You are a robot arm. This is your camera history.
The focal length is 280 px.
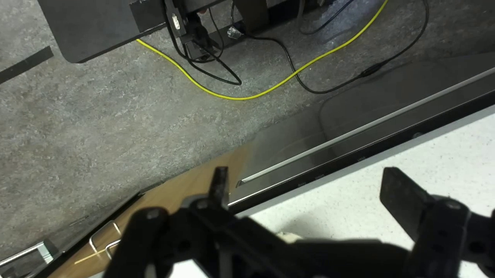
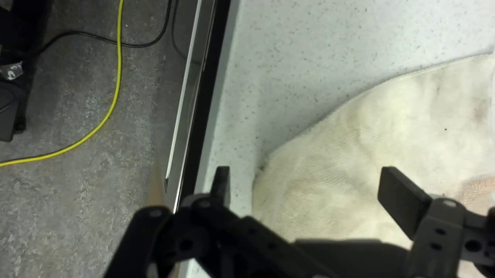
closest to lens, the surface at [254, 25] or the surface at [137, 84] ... surface at [254, 25]
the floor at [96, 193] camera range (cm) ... 100
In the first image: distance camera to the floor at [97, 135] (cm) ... 137
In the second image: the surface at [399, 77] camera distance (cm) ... 24
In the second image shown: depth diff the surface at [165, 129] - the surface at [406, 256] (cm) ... 96
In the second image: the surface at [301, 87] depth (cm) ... 22
